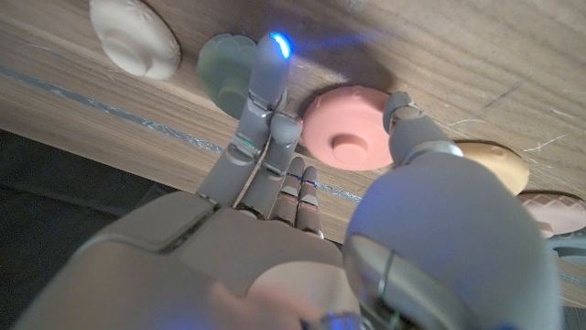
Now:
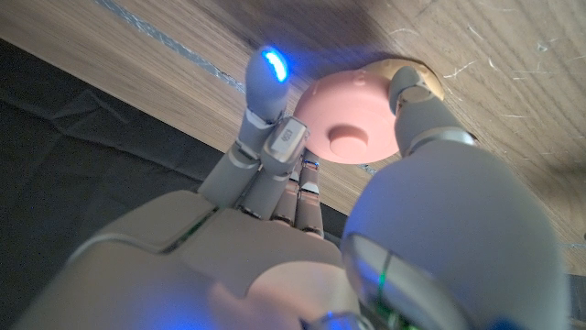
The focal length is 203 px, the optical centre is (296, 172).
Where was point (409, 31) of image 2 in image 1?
[474, 121]
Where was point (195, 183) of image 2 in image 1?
hidden
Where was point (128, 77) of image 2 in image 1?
[188, 175]
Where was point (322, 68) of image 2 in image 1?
hidden
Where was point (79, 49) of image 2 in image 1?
[150, 161]
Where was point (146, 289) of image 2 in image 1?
moved
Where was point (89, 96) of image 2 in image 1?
[155, 190]
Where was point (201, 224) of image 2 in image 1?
on the gripper
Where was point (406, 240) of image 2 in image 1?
on the gripper
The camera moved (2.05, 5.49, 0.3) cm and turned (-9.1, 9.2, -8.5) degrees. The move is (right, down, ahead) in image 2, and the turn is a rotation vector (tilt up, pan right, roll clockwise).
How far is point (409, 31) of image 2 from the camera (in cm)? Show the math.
Match in image 1: (474, 121)
Lens distortion: small, but non-square pixels can throw off triangulation
Depth by eye ≈ 14.5 cm
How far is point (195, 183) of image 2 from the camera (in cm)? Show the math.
Match in image 1: hidden, so can't triangulate
Depth by eye ≈ 46.5 cm
